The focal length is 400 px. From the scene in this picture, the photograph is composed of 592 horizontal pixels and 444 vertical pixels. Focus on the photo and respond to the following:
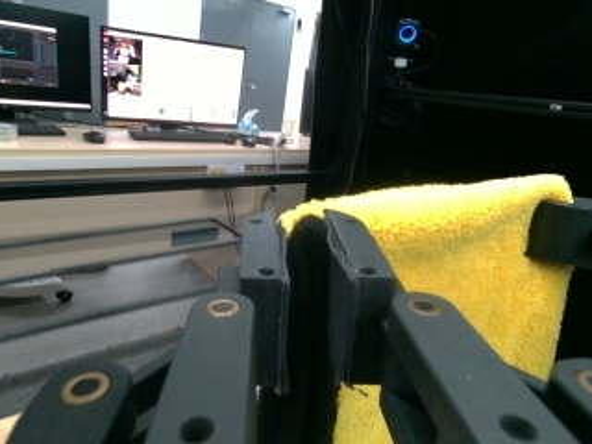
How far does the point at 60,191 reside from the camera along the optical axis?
923mm

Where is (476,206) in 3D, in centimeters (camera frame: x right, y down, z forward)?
(6.7, -0.6, 15.7)

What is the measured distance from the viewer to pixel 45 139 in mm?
1264

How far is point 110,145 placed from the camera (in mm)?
1321

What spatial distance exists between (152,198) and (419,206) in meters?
1.424

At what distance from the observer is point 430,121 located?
144.0 centimetres

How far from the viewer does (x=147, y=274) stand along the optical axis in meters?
1.975

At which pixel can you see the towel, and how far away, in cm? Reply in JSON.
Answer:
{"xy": [459, 258], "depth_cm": 15.8}

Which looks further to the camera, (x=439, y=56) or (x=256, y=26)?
(x=256, y=26)

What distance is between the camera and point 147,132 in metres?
1.577

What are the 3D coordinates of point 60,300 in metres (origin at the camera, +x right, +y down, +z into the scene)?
(-1.022, 0.341, 1.648)

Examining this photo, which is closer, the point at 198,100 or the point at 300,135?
the point at 198,100

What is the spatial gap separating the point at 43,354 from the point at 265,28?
4307 millimetres

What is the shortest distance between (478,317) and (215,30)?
15.397ft

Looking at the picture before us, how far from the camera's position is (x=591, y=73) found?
107.7 cm

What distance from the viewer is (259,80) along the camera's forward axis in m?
4.822

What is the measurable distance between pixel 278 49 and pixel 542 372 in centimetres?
514.7

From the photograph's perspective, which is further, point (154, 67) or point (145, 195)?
point (154, 67)
